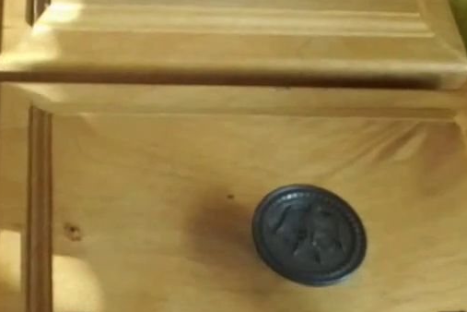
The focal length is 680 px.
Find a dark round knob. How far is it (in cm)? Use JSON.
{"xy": [309, 234], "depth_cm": 18.0}
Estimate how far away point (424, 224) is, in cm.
20.8
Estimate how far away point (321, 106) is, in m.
0.233
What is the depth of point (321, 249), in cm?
17.8
